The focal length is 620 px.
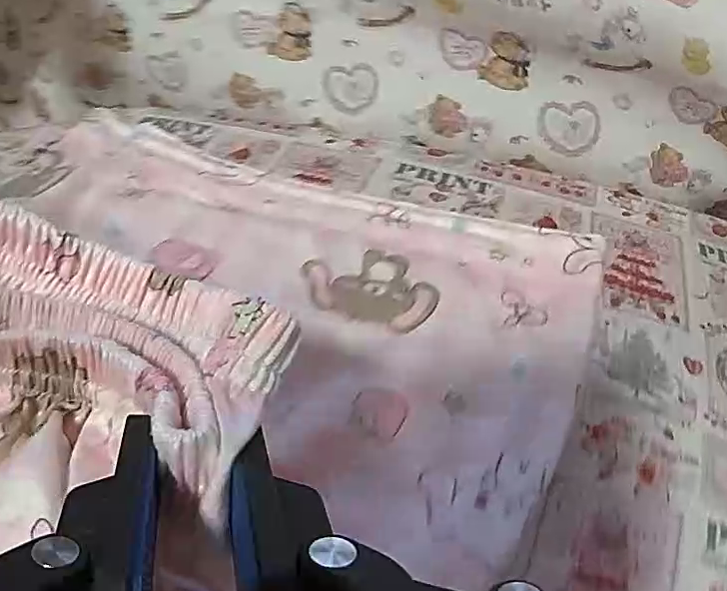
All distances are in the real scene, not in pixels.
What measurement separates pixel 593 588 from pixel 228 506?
132 millimetres

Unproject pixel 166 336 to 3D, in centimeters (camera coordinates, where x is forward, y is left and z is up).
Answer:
(13.0, 4.3, -0.9)

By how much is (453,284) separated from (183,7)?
257 mm

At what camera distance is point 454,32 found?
0.319 metres

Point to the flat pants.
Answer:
(441, 361)

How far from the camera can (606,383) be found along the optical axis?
0.229 metres

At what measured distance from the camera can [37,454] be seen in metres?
0.121

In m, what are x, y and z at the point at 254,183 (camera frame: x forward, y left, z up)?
(0.300, 0.054, 0.056)

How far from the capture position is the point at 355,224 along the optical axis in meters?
0.276

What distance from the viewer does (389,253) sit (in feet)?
0.857

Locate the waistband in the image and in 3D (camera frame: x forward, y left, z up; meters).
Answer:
(92, 301), at (0.139, 0.066, -0.002)

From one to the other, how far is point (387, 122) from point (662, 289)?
18.4 centimetres

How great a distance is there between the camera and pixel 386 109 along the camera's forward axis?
0.356 meters

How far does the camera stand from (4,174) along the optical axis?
1.114ft

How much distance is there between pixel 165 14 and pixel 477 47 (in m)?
0.203

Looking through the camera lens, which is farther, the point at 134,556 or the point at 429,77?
the point at 429,77

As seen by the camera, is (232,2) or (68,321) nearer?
(68,321)

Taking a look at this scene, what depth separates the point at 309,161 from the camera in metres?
0.341

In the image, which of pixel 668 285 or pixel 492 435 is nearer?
pixel 492 435
